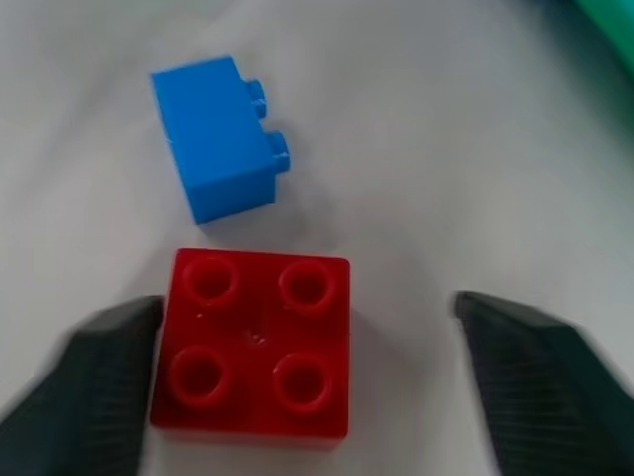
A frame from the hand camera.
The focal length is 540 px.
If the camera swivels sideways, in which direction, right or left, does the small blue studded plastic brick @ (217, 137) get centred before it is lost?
left

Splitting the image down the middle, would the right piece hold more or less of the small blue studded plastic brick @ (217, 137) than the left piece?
less

